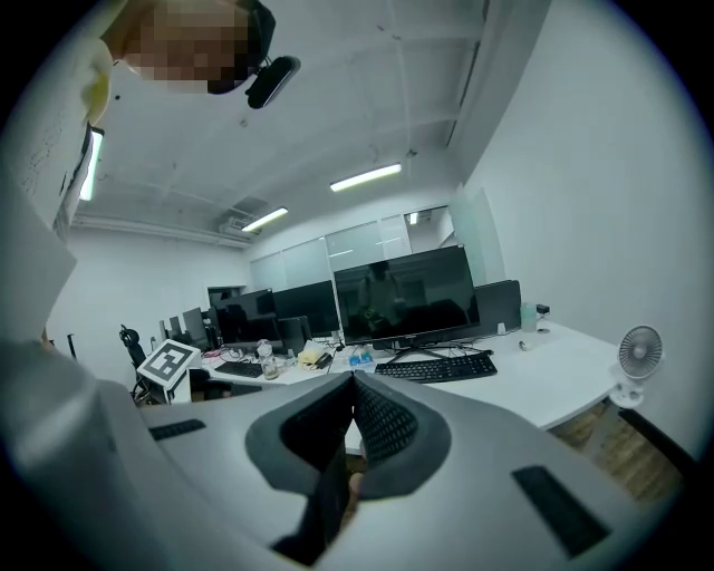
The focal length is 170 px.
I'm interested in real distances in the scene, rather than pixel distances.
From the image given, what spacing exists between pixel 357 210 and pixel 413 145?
68.98 inches

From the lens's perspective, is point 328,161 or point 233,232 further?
point 233,232

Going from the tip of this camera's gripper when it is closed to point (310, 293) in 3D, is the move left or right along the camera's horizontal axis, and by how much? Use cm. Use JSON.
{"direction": "left", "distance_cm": 32.0}

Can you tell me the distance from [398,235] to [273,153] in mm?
2639

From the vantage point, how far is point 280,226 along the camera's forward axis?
3.662 metres

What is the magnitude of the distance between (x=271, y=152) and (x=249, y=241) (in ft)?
8.163

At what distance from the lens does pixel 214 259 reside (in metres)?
3.239

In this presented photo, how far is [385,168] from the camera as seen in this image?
2.288 m

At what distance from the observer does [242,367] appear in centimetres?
85.6

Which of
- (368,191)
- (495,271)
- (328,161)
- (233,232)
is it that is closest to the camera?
(495,271)

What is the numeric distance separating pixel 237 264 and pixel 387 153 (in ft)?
14.323

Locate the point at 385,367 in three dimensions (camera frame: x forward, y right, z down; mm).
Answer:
(637, 120, 311)

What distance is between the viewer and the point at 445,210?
2998 mm

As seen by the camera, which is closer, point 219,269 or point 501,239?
point 501,239

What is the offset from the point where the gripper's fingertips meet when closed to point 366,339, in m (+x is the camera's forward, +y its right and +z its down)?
(0.641, 0.057, 0.172)

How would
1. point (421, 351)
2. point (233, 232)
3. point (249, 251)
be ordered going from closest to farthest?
point (421, 351)
point (233, 232)
point (249, 251)

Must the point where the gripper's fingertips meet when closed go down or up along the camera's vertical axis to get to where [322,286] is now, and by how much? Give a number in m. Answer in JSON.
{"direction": "up", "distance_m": 0.081}

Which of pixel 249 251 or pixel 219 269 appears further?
pixel 249 251

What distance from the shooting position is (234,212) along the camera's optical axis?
10.709ft

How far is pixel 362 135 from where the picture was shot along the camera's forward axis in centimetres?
208.6

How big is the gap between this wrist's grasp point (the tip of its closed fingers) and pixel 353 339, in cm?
68.2

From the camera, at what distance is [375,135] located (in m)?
2.147

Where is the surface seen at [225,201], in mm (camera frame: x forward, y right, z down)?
(2805, -2736, -1878)

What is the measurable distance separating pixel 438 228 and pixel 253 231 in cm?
432.9

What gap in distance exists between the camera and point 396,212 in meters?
3.008

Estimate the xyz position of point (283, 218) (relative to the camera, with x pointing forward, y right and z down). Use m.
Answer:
(3.614, -1.679, -1.693)

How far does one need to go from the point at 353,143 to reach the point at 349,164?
1.821ft
